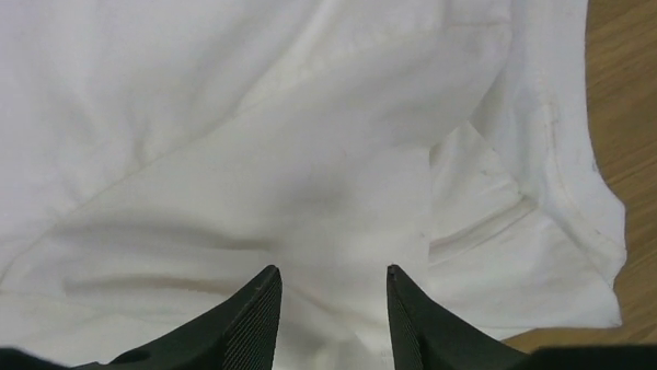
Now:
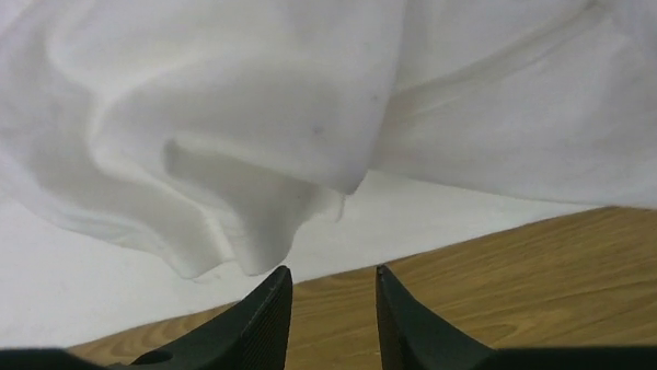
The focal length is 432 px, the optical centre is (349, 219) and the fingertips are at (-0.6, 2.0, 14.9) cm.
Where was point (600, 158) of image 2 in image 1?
[546, 295]
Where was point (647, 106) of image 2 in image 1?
[568, 262]
